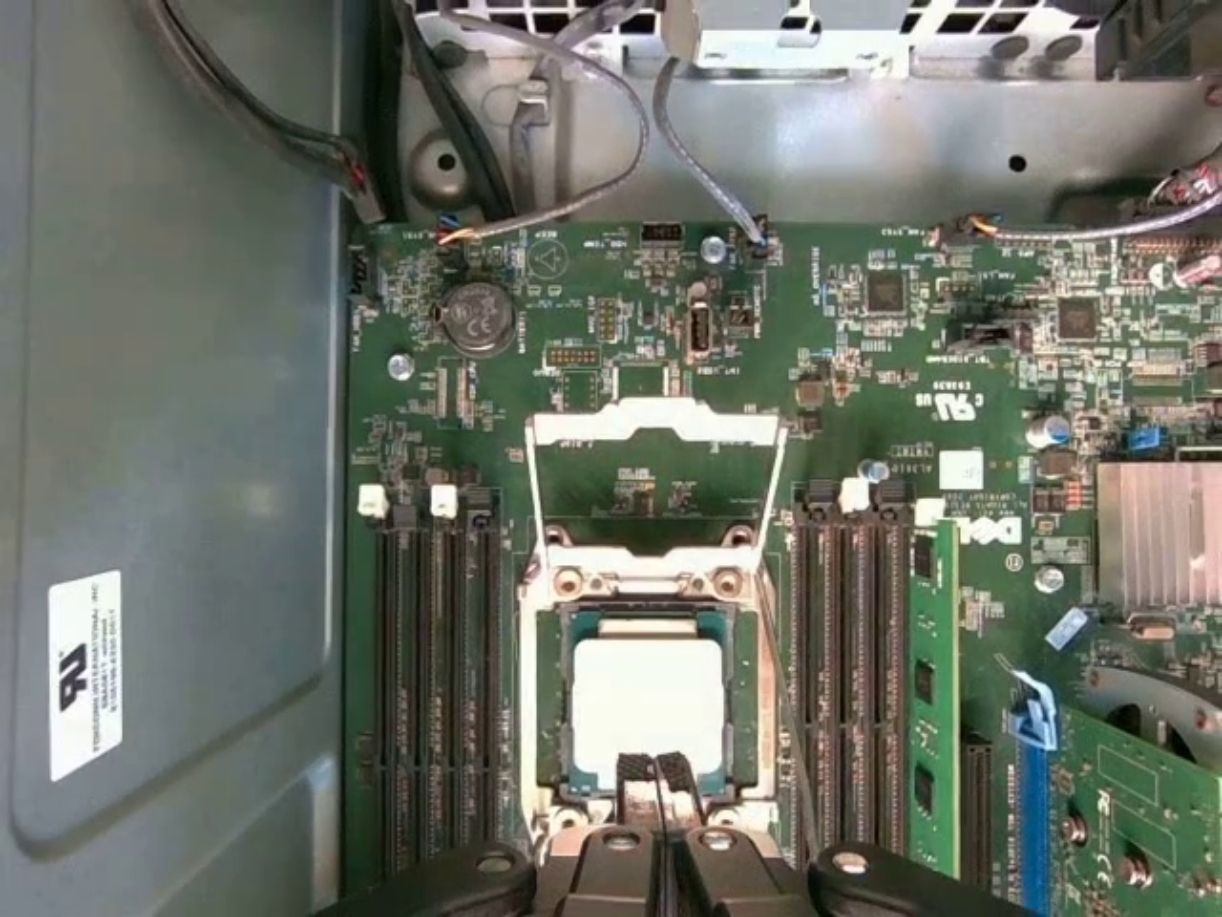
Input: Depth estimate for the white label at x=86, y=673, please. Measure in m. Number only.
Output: 0.119
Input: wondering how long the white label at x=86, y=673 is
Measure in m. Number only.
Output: 0.030
